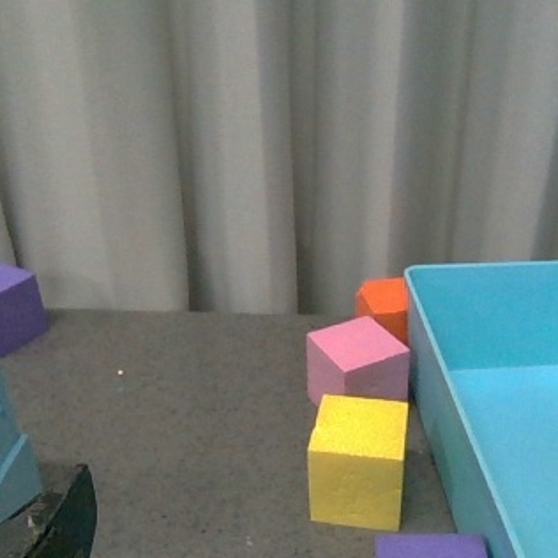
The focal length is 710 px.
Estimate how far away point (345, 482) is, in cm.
43.9
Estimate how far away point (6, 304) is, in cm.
63.0
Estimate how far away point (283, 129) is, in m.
0.63
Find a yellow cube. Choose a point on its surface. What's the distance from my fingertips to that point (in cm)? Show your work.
Where the fingertips would meet: pixel (367, 484), depth ≈ 10.0 cm
Yellow cube: pixel (355, 451), depth ≈ 42.7 cm
Ahead = object depth − fingertip depth = 42.7 − 10.0 = 32.7 cm
Right of the fingertips ≈ 1.9 cm
Down from the fingertips ≈ 5.3 cm
Total distance = √(ahead² + right² + down²) = √(32.7² + 1.9² + 5.3²) = 33.2 cm
